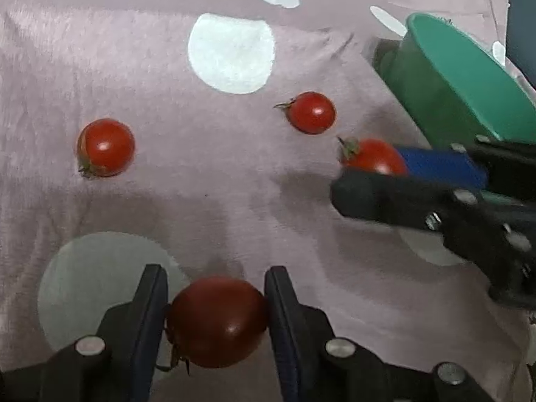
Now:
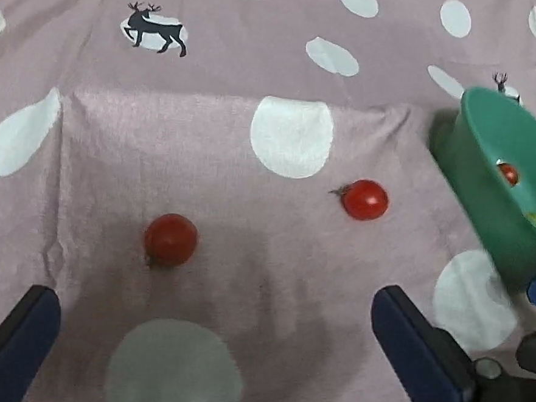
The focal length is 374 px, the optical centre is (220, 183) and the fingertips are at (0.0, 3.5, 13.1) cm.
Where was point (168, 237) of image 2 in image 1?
[103, 141]
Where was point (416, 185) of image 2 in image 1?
[364, 101]
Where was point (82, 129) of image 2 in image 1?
[14, 46]
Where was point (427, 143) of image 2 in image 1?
[373, 64]
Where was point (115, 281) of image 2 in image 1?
[46, 192]
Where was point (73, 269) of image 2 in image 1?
[1, 177]
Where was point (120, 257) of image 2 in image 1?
[51, 168]
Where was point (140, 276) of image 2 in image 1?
[75, 187]
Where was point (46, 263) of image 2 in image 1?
out of view
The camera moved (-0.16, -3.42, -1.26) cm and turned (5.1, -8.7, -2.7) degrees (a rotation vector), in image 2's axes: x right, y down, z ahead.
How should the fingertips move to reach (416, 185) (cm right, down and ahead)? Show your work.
Same point in image 1: (364, 101)
Lens distortion: too large to triangulate
Depth by eye ≈ 25.7 cm
Right of the camera ≈ 14.9 cm
Down from the camera ≈ 0.1 cm
From the fingertips = (right, down, depth) - fingertips = (14.9, 0.1, 25.7) - (0.0, 3.5, 13.1) = (14.9, -3.4, 12.6) cm
Would closing now pinch that exact spot? no
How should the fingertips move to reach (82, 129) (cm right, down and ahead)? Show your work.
Same point in image 1: (14, 46)
Lens distortion: too large to triangulate
Depth by eye ≈ 21.7 cm
Right of the camera ≈ -8.5 cm
Down from the camera ≈ -3.3 cm
From the fingertips = (right, down, depth) - fingertips = (-8.5, -3.3, 21.7) - (0.0, 3.5, 13.1) = (-8.5, -6.8, 8.6) cm
Would closing now pinch that exact spot? no
